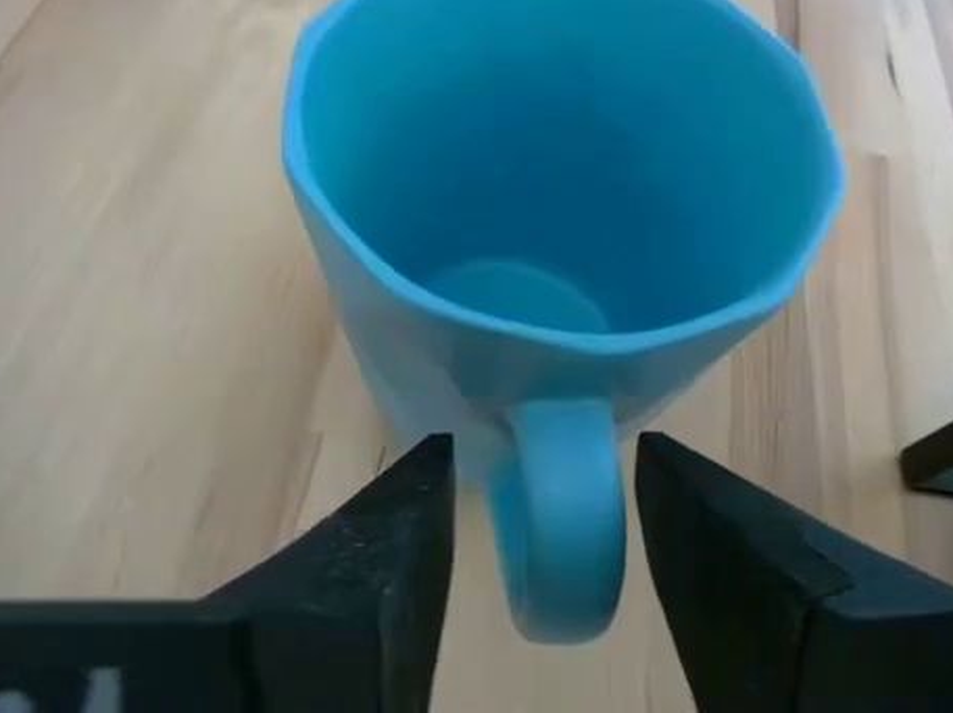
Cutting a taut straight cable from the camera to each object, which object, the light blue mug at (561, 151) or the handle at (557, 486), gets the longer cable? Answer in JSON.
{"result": "the light blue mug"}

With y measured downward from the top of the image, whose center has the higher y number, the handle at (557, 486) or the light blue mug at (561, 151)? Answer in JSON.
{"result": "the handle"}

